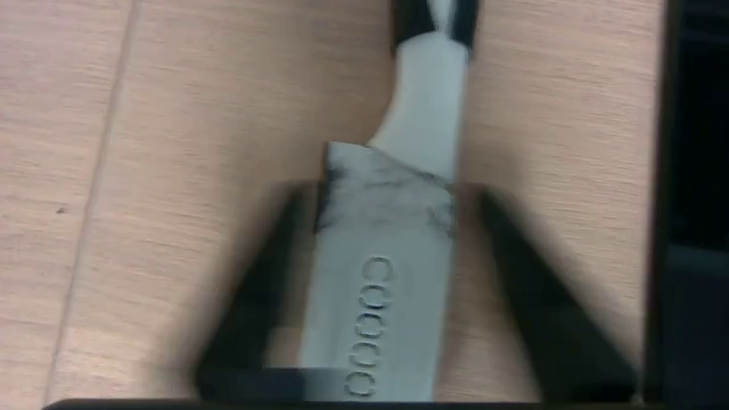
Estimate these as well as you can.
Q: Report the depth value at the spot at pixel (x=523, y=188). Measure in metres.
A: 0.146m
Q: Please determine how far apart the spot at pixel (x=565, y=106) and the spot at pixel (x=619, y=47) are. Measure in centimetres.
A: 3.6cm
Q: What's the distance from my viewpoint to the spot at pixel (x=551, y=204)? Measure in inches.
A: 5.7in
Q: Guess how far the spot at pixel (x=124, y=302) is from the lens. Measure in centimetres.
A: 13.7cm
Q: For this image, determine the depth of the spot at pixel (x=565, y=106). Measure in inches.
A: 5.9in
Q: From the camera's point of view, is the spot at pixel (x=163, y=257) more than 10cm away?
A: yes
